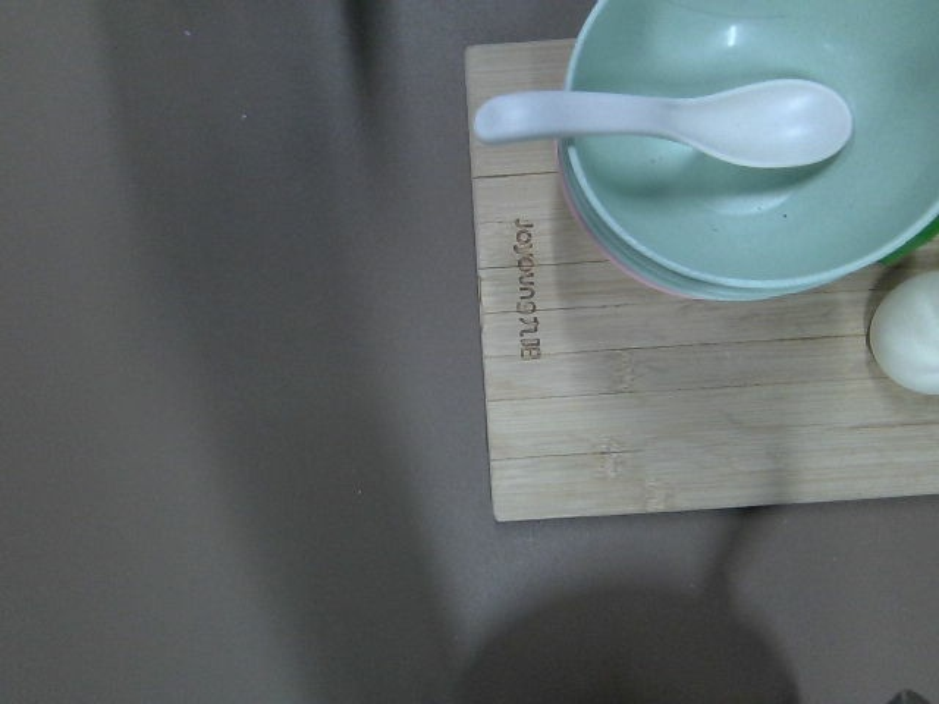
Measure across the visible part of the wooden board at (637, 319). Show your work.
Actual size: about 19.8 cm
Edge pixels: (482, 329), (875, 306)
Apparent size = sqrt((875 - 482)^2 + (329 - 306)^2) = 394 px
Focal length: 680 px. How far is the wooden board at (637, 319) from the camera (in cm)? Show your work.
Depth = focal length * actual size / apparent size = 680 * 19.8 / 394 = 34.2 cm
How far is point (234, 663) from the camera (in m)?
0.38
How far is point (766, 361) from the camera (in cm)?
34.5
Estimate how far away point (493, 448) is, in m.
0.35
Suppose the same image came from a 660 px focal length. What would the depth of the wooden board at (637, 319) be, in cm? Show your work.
Depth = focal length * actual size / apparent size = 660 * 19.8 / 394 = 33.2 cm
